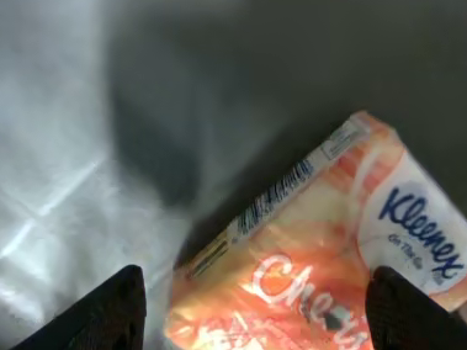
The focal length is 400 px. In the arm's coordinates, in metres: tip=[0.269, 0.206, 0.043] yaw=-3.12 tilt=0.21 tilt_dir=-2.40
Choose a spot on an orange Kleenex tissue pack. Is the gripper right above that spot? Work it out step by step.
Orange Kleenex tissue pack: at (337, 250)
Spot straight below the gripper: (248, 281)
Error right in the picture ≈ 0.021 m
Error up in the picture ≈ 0.008 m
Picture right, in the arm's axes = (cos(yaw), sin(yaw)) = (cos(-3.12), sin(-3.12)) = (-1.000, -0.022)
Picture up, in the arm's axes = (-sin(yaw), cos(yaw)) = (0.022, -1.000)
Move = error right × picture right + error up × picture up = 0.021 × (-1.000, -0.022) + 0.008 × (0.022, -1.000) = (-0.021, -0.008) m
Goal = tip + move = (0.269, 0.206) + (-0.021, -0.008) = (0.248, 0.198) m
Length of the move = √((-0.021)² + (-0.008)²) = 0.022 m
Lined up (within 0.02 m)? 0.022 ≥ 0.02, so no
